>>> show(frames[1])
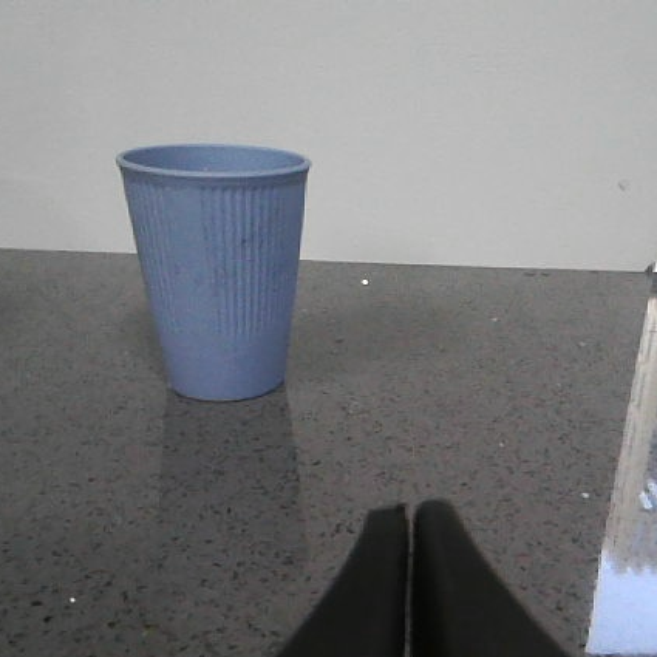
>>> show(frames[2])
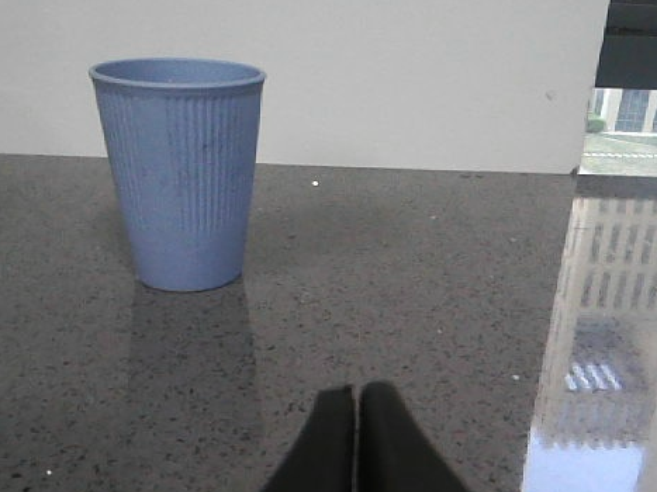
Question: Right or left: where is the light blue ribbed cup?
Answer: Left.

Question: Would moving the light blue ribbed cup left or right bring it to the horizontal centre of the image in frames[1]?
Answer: Right.

